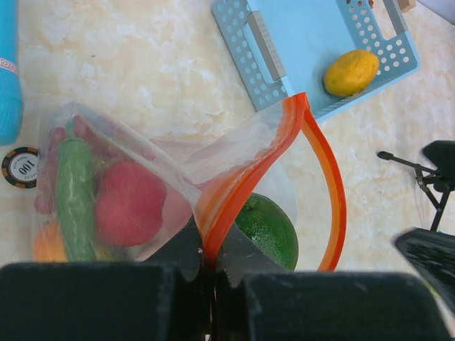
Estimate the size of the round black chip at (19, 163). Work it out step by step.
Physical size ≈ 3.8 cm
Endpoints: (17, 187), (21, 147)
Apparent size = √((21 − 17)² + (187 − 147)²) = 40 px
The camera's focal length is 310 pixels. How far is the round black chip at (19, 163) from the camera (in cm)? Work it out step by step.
Depth = focal length × physical size / apparent size = 310 × 3.8 / 40 = 29.4 cm
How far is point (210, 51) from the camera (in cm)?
40.7
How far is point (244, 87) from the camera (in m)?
0.42
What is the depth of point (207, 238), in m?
0.10
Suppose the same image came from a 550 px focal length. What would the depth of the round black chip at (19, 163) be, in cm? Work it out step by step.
Depth = focal length × physical size / apparent size = 550 × 3.8 / 40 = 52.2 cm
